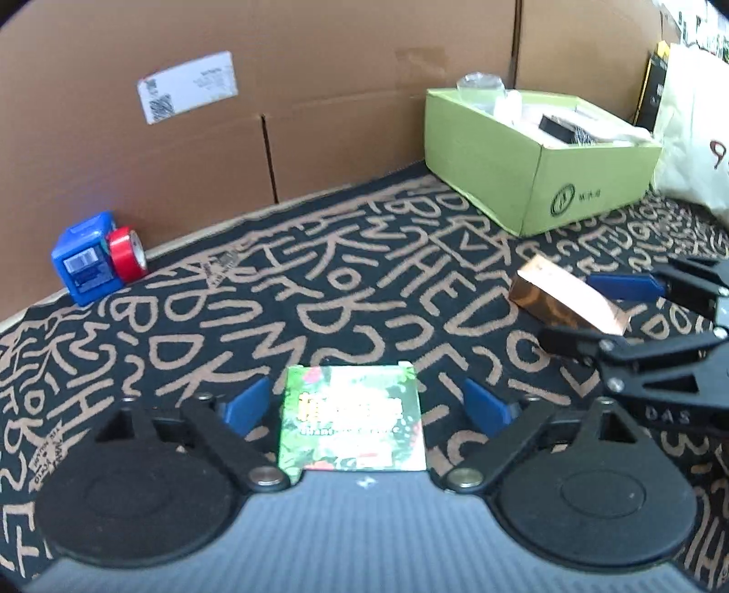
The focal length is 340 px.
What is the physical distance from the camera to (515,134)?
22.0 cm

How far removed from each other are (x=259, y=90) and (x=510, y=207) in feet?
0.784

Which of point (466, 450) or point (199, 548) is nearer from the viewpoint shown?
point (199, 548)

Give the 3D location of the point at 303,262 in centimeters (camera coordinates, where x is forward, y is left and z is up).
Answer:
(24.9, 4.7, 2.5)

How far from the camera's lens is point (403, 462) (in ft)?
0.398

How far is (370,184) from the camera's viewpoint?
344 mm

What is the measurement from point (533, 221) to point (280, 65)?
25.9 centimetres

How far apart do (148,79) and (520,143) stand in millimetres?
299

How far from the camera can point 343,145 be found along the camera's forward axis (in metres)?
0.323

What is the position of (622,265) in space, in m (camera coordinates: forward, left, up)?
(0.246, -0.234, 0.029)

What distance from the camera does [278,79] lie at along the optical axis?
0.247m

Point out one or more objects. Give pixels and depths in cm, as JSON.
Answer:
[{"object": "green box", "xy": [353, 418], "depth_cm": 13.4}]

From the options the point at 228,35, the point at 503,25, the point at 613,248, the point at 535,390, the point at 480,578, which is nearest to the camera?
the point at 480,578

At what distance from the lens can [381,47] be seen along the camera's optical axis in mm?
268

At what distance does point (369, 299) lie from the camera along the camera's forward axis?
0.723ft

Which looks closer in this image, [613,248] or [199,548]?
[199,548]

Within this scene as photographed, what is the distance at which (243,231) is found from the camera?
0.942 feet

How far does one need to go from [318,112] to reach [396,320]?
8.49 inches
